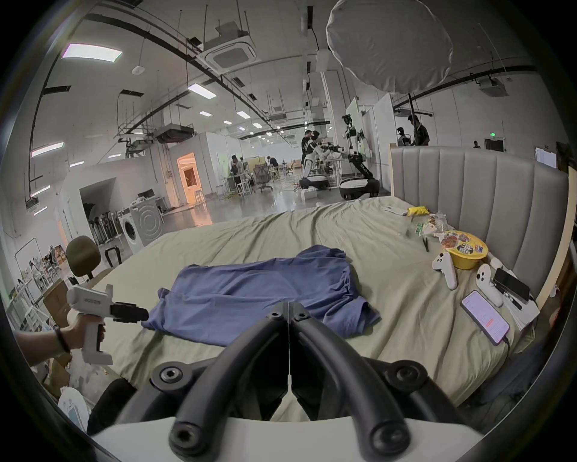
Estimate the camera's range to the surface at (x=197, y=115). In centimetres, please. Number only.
594.5
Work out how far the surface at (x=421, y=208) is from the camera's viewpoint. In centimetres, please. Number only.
69.7
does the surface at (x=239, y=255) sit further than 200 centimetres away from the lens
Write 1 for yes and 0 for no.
0
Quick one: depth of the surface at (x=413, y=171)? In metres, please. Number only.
0.758
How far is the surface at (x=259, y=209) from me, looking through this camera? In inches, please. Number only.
143.6
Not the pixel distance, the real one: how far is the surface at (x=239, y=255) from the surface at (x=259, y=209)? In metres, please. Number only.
3.054
